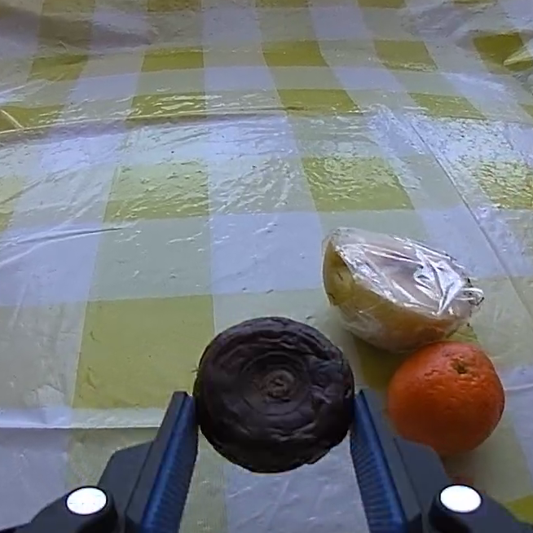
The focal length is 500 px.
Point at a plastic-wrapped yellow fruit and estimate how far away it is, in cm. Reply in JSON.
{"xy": [398, 292], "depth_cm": 17.4}
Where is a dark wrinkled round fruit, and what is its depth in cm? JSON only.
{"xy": [275, 388], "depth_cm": 11.8}
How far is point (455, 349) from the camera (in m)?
0.166
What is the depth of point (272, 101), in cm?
36.4
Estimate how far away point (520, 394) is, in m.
0.189
